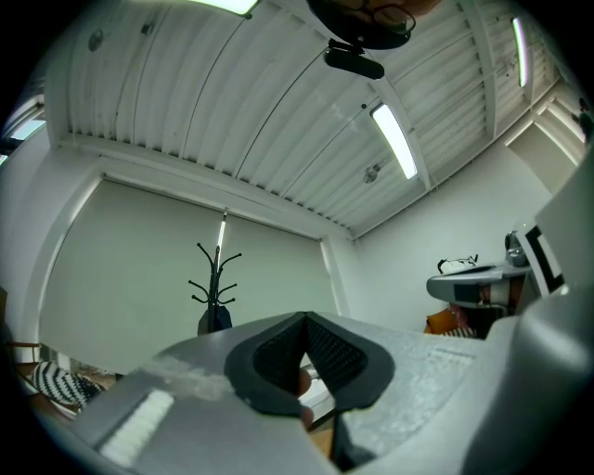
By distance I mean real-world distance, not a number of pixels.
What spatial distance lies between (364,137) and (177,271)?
8.081ft

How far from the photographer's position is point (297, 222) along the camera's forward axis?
219.9 centimetres

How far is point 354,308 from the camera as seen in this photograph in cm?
195.5

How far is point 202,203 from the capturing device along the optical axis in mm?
1475

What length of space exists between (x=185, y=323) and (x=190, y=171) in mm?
1565

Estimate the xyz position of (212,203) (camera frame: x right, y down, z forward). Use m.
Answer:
(-1.063, -0.428, 1.529)

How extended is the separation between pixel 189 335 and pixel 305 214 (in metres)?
2.108

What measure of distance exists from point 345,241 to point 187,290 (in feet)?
9.061

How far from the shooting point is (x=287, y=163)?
160.8cm

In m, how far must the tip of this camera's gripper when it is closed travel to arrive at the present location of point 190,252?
1.525

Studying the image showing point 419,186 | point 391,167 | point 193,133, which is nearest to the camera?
point 193,133

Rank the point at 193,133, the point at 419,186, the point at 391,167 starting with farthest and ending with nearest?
the point at 419,186
the point at 391,167
the point at 193,133

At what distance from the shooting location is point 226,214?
1.662m

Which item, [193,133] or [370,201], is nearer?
[193,133]

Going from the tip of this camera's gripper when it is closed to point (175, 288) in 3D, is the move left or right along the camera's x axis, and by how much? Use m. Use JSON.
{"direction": "left", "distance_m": 1.078}

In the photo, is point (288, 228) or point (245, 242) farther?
point (288, 228)

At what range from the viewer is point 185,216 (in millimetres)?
1298

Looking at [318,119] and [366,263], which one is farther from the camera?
[366,263]

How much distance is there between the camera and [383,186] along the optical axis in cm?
209.9

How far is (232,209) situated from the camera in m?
1.681

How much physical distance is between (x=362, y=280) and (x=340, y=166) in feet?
6.871

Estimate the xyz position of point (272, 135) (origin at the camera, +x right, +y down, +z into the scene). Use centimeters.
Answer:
(-28.2, -110.1, 128.6)

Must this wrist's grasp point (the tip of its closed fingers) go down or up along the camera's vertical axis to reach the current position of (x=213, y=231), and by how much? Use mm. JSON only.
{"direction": "up", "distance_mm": 133}

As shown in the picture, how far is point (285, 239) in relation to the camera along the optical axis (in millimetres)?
2093

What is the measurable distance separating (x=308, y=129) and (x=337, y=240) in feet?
6.418

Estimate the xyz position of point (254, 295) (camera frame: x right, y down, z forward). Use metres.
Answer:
(-0.464, 0.605, 1.381)

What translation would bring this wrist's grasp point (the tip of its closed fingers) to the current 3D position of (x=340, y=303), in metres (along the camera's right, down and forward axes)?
(0.631, 0.958, 1.883)
